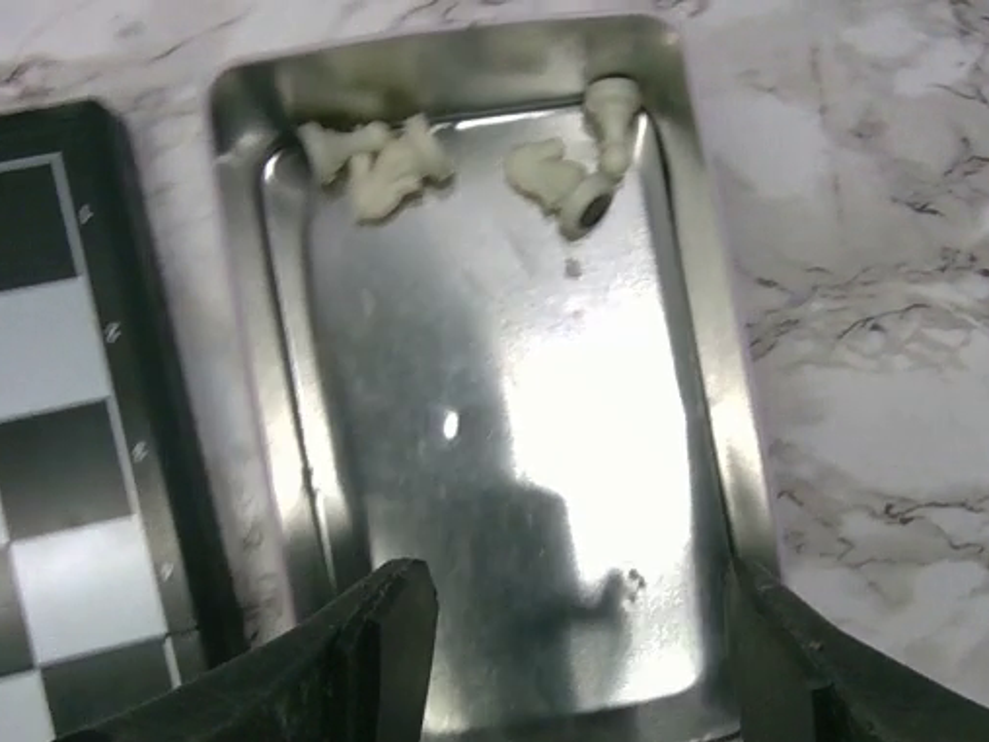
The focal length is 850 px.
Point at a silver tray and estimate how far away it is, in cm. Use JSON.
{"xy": [501, 365], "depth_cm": 24.1}
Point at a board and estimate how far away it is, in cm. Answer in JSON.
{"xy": [2, 575], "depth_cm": 21.3}
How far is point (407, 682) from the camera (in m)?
0.13
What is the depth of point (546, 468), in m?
0.24
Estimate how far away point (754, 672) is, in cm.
11.9
